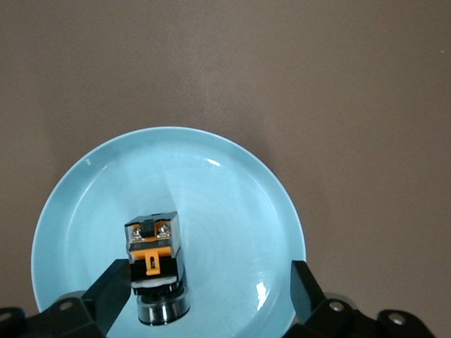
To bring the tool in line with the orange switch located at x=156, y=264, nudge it left.
